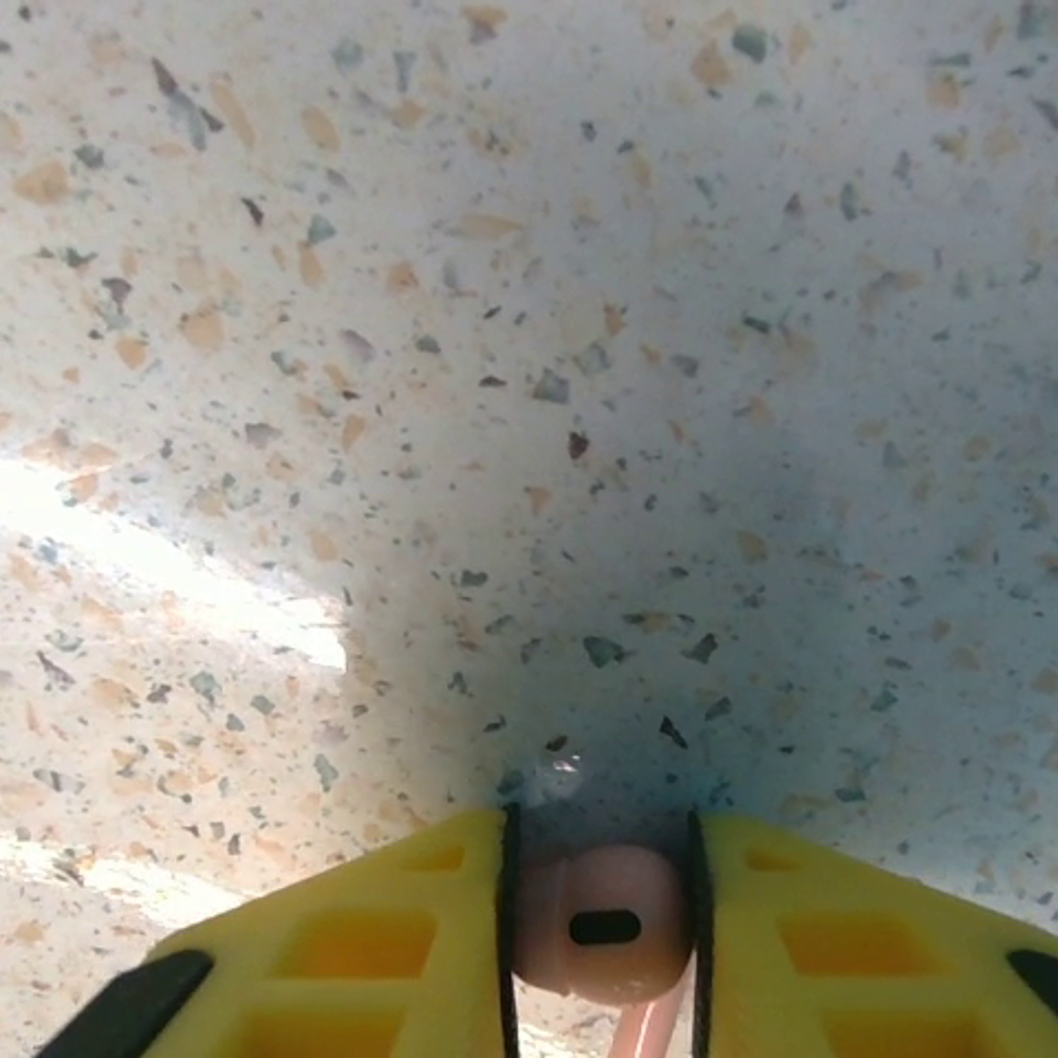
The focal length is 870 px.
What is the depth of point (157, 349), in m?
0.075
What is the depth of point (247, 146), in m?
0.070
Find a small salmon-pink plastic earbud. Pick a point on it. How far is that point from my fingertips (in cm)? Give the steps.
Where the fingertips would meet: pixel (604, 858), depth ≈ 9.3 cm
Small salmon-pink plastic earbud: pixel (600, 915), depth ≈ 8.6 cm
Forward = object depth - fingertip depth = 8.6 - 9.3 = -0.7 cm
Right of the fingertips ≈ 0.0 cm
Down from the fingertips ≈ 0.3 cm
Total distance = √(forward² + right² + down²) = √((-0.7)² + 0.0² + 0.3²) = 0.8 cm
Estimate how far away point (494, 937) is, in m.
0.065
